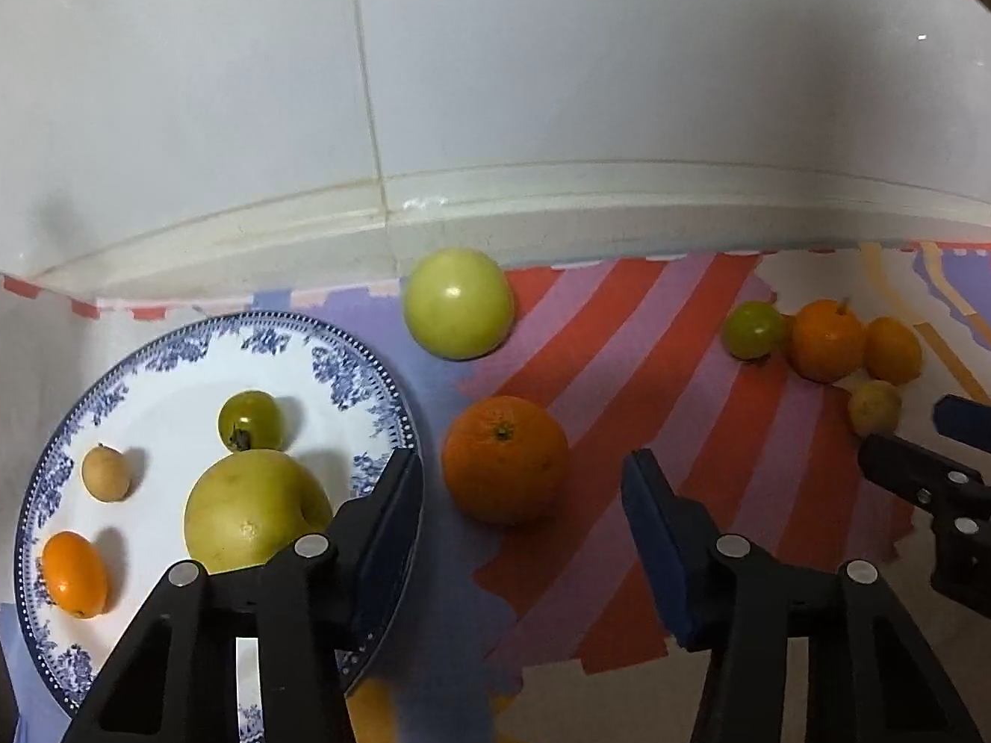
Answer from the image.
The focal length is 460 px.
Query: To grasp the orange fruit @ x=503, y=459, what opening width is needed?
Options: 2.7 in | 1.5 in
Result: 1.5 in
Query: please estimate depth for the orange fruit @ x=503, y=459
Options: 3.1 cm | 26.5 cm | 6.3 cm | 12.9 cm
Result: 12.9 cm
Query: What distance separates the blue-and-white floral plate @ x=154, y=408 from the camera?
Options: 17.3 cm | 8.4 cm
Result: 17.3 cm
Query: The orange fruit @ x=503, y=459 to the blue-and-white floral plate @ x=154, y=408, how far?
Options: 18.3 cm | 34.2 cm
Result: 18.3 cm
